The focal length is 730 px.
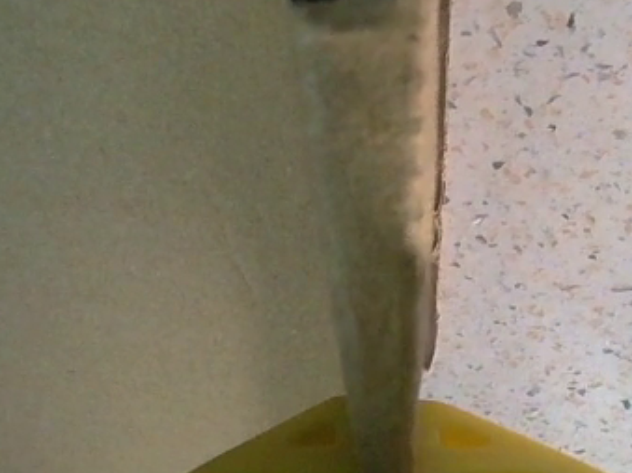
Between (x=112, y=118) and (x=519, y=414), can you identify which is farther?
(x=519, y=414)

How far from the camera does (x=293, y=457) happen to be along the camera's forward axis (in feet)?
0.26

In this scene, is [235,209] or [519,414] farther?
[519,414]

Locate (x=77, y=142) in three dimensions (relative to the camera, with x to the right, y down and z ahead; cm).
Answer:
(-5.9, -2.4, 18.6)

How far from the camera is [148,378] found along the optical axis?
0.24 meters

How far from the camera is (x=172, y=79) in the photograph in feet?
0.55

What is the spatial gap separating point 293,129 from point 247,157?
0.01 metres

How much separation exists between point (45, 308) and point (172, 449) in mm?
68

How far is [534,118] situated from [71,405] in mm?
182

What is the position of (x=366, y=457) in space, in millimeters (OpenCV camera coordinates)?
(5, 21, 71)

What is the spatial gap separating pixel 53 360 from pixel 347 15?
0.708ft

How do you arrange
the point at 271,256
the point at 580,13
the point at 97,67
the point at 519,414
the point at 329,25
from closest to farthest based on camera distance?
the point at 329,25, the point at 580,13, the point at 97,67, the point at 271,256, the point at 519,414

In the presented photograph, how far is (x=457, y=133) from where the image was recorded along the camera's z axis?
0.17 m

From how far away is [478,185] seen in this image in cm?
17.5

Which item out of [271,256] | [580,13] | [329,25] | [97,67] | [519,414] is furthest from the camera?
[519,414]

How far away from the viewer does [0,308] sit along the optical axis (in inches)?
9.13

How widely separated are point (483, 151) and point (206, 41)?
0.07 meters

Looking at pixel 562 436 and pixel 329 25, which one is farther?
pixel 562 436

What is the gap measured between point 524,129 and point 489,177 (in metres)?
0.02

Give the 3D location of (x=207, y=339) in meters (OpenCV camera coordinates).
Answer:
(-0.031, 0.030, 0.222)

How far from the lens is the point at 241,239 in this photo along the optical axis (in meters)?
0.19

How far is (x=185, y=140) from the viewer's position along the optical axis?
0.18 metres

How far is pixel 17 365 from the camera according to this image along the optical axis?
0.814 feet
